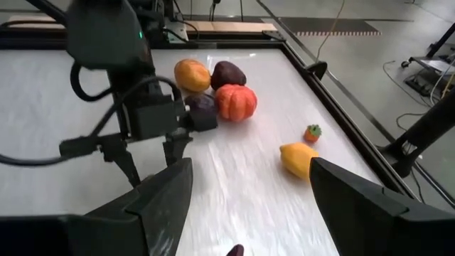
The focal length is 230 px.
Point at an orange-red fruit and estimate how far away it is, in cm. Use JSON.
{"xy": [236, 98], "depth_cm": 43.2}
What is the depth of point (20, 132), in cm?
38.0
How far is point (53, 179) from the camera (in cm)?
33.3
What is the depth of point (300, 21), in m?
3.204
